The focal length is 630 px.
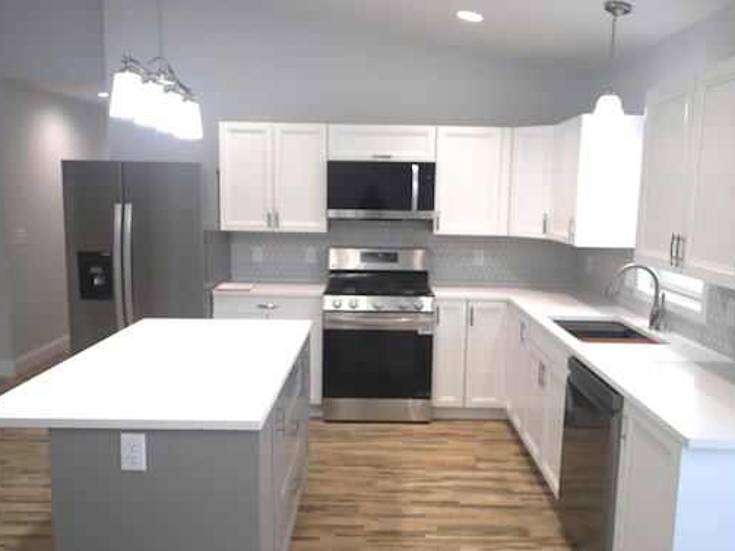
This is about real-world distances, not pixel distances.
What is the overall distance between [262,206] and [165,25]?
1.56 meters

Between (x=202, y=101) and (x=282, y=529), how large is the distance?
336cm

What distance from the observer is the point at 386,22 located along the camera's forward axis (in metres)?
4.35

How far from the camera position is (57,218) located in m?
5.85

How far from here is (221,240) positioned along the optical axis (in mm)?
4580

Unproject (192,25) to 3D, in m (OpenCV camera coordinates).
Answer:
(-1.29, -1.83, 4.67)

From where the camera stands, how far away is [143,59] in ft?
15.5

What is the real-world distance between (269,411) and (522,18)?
2.72 meters

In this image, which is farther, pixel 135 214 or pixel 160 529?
pixel 135 214

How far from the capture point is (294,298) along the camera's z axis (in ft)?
14.2

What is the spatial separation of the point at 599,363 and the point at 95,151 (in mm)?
5921

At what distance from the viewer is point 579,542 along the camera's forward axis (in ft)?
8.63

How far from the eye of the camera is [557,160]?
13.1 ft

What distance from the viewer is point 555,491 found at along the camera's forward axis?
122 inches

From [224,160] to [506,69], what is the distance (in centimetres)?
217

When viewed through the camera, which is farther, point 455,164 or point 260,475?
point 455,164

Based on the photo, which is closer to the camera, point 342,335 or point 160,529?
point 160,529

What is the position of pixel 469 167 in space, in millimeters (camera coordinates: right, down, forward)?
(715, -754, 4386)

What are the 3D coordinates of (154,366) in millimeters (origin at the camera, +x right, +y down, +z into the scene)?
(-813, 346, 2405)

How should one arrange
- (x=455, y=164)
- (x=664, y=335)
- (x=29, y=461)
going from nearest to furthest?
(x=664, y=335) → (x=29, y=461) → (x=455, y=164)

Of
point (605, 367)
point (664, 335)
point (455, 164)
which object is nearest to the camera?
point (605, 367)

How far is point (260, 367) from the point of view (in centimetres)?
238

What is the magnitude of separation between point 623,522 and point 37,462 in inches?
125
